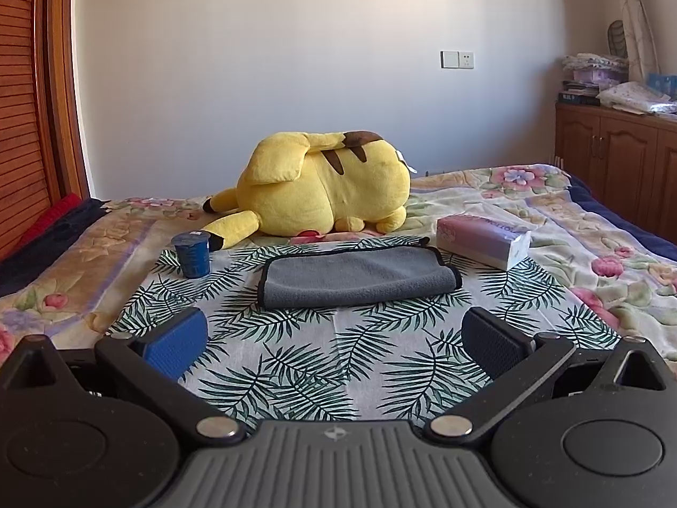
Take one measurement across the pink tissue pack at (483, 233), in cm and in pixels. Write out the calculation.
True size ≈ 7.8 cm
Opposite edges: (477, 261), (487, 217)
Apparent size = √((487 − 477)² + (261 − 217)²) = 45 px
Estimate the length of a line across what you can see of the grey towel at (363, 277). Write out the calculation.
True size ≈ 28.7 cm
Opposite edges: (259, 286), (456, 269)
Apparent size = √((456 − 259)² + (286 − 269)²) = 198 px
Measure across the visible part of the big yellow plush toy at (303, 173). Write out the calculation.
True size ≈ 21.5 cm
Opposite edges: (299, 132), (309, 230)
Apparent size = √((309 − 299)² + (230 − 132)²) = 99 px
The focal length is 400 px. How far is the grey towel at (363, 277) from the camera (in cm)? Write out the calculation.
Depth = focal length × true size / apparent size = 400 × 28.7 / 198 = 58.0 cm
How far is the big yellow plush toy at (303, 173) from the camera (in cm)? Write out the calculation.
Depth = focal length × true size / apparent size = 400 × 21.5 / 99 = 86.9 cm
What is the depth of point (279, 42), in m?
1.69
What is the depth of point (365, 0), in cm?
164.9
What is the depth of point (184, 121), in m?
1.77
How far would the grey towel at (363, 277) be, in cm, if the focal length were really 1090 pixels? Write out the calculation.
Depth = focal length × true size / apparent size = 1090 × 28.7 / 198 = 158.0 cm
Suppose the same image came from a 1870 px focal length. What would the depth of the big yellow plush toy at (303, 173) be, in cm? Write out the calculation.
Depth = focal length × true size / apparent size = 1870 × 21.5 / 99 = 406.1 cm
